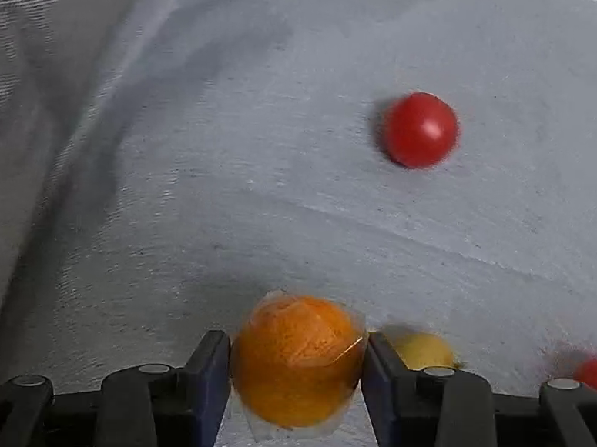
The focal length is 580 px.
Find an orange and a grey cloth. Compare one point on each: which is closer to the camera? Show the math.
Orange: pixel (296, 361), depth ≈ 13.9 cm
Grey cloth: pixel (508, 185), depth ≈ 25.8 cm
Comparison: 13.9 < 25.8
Answer: orange
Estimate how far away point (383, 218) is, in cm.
24.1
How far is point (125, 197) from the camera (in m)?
0.225
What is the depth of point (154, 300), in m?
0.211
